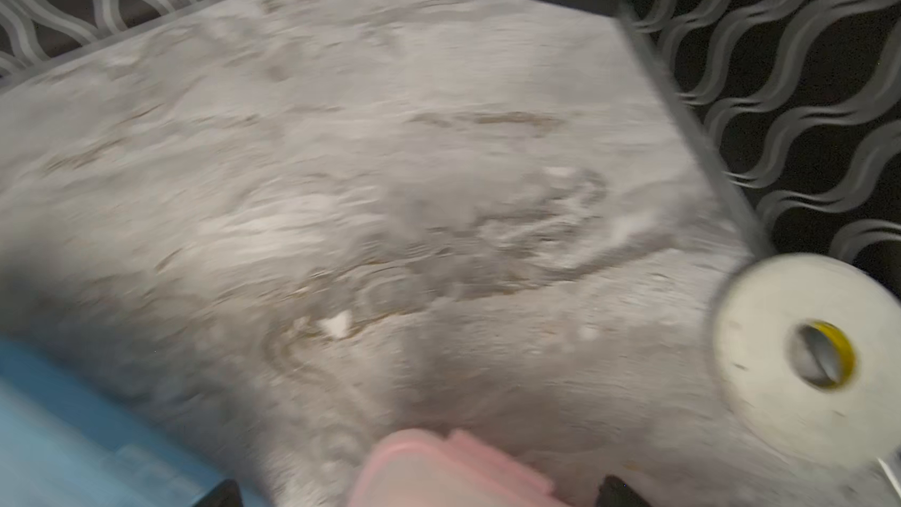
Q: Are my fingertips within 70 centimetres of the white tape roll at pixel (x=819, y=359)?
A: yes
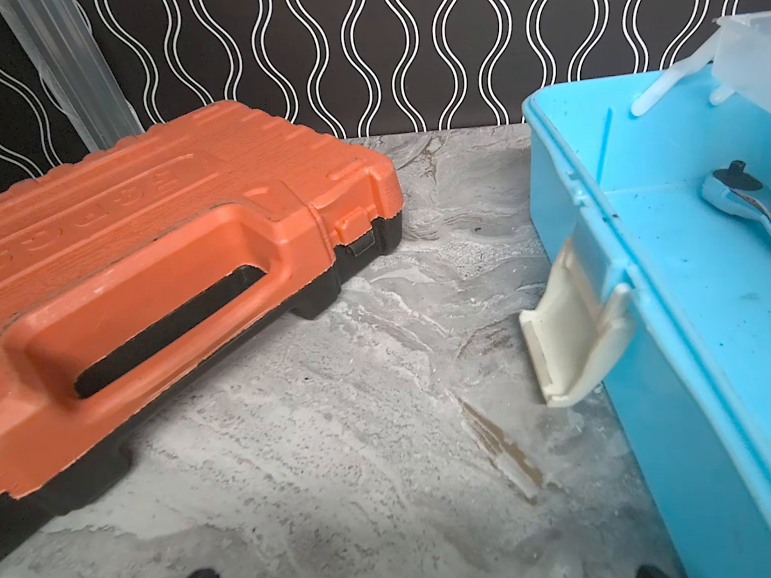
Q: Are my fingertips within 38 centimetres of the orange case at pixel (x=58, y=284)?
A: yes
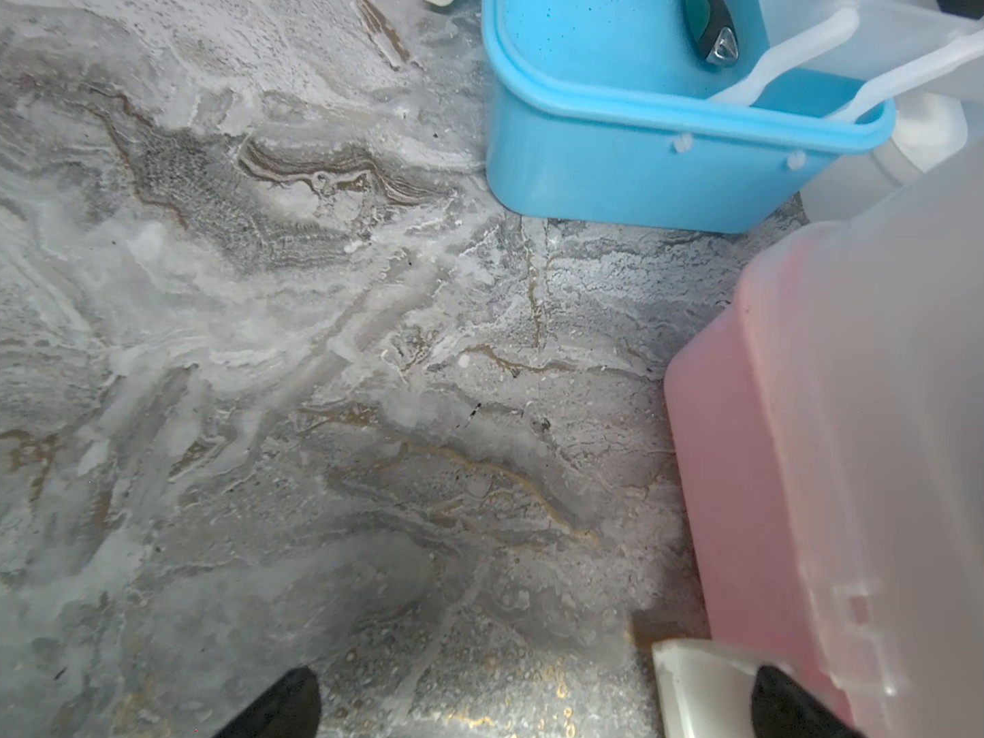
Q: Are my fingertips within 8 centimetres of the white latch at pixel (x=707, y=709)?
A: no
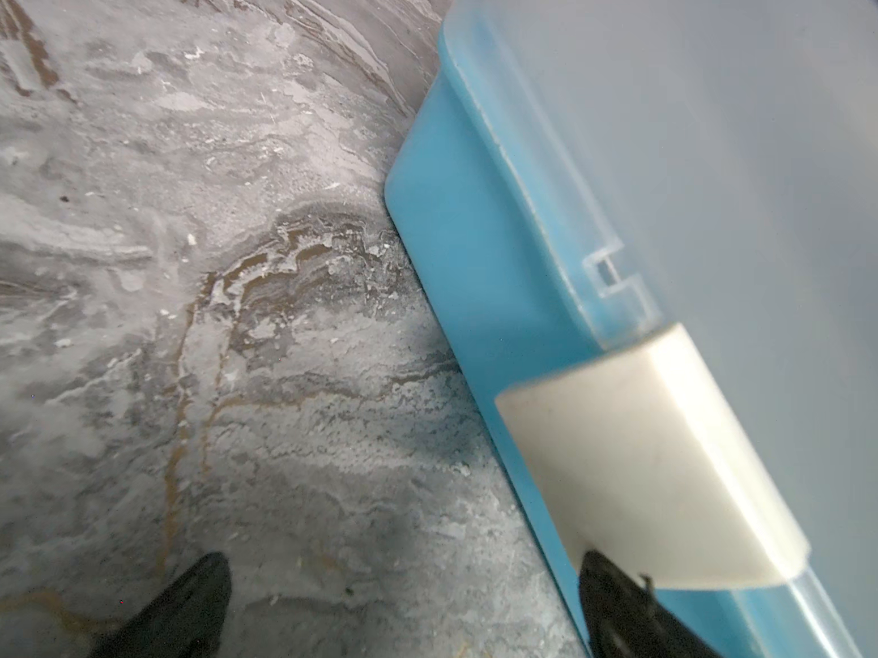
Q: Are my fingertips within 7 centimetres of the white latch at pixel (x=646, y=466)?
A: yes
